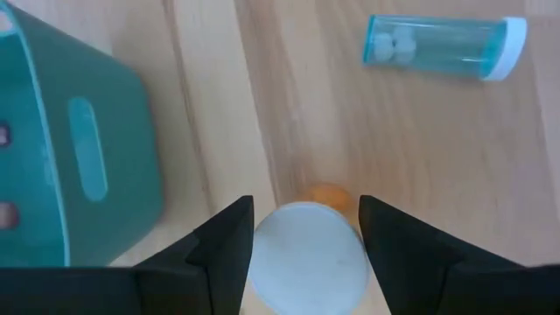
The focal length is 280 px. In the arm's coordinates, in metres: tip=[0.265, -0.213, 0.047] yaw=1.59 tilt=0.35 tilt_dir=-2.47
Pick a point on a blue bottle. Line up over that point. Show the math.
Blue bottle: at (453, 46)
Going straight down, the gripper lands at: (308, 209)
Error right in the image ≈ 0.059 m
Error up in the image ≈ 0.067 m
Image right, in the arm's axes = (cos(yaw), sin(yaw)) = (cos(1.59), sin(1.59)) = (-0.019, 1.000)
Image up, in the arm's axes = (-sin(yaw), cos(yaw)) = (-1.000, -0.019)
Move = error right * image right + error up * image up = 0.059 * (-0.019, 1.000) + 0.067 * (-1.000, -0.019) = (-0.068, 0.058) m
New position = tip + move = (0.265, -0.213) + (-0.068, 0.058) = (0.197, -0.155) m
Length of the move = sqrt((-0.068)^2 + 0.058^2) = 0.089 m
Already lined up (within 0.02 m)? 0.089 >= 0.02, so no
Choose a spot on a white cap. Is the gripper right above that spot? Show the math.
White cap: at (516, 23)
Going straight down, the gripper lands at: (308, 209)
Error right in the image ≈ 0.081 m
Error up in the image ≈ 0.074 m
Image right, in the arm's axes = (cos(yaw), sin(yaw)) = (cos(1.59), sin(1.59)) = (-0.019, 1.000)
Image up, in the arm's axes = (-sin(yaw), cos(yaw)) = (-1.000, -0.019)
Move = error right * image right + error up * image up = 0.081 * (-0.019, 1.000) + 0.074 * (-1.000, -0.019) = (-0.076, 0.080) m
New position = tip + move = (0.265, -0.213) + (-0.076, 0.080) = (0.189, -0.133) m
Length of the move = sqrt((-0.076)^2 + 0.080^2) = 0.110 m
Lined up (within 0.02 m)? 0.110 >= 0.02, so no
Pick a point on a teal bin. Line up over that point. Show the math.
Teal bin: at (80, 185)
Going straight down, the gripper lands at: (308, 209)
Error right in the image ≈ -0.099 m
Error up in the image ≈ 0.007 m
Image right, in the arm's axes = (cos(yaw), sin(yaw)) = (cos(1.59), sin(1.59)) = (-0.019, 1.000)
Image up, in the arm's axes = (-sin(yaw), cos(yaw)) = (-1.000, -0.019)
Move = error right * image right + error up * image up = -0.099 * (-0.019, 1.000) + 0.007 * (-1.000, -0.019) = (-0.005, -0.099) m
New position = tip + move = (0.265, -0.213) + (-0.005, -0.099) = (0.260, -0.312) m
Length of the move = sqrt((-0.005)^2 + (-0.099)^2) = 0.099 m
Already lined up (within 0.02 m)? 0.099 >= 0.02, so no
